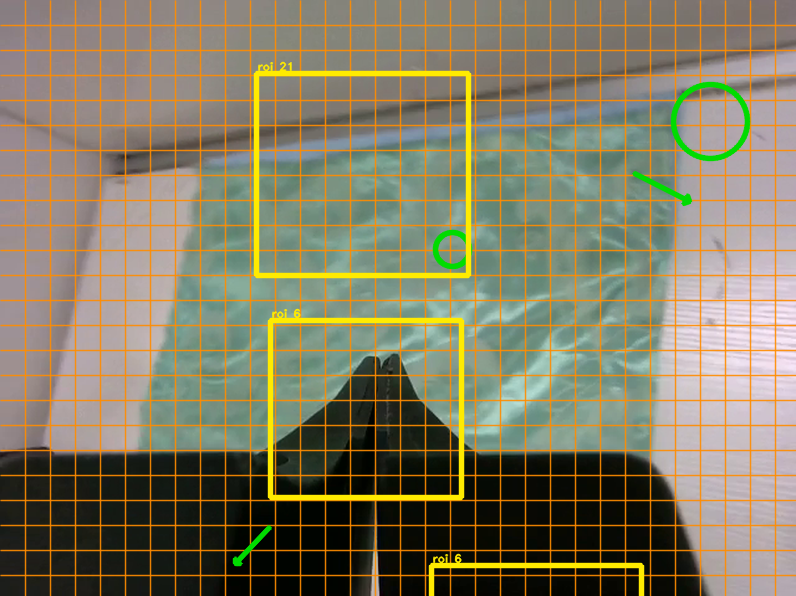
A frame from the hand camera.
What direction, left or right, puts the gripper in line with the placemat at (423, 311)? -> right
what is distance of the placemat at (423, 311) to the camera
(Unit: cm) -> 43.3
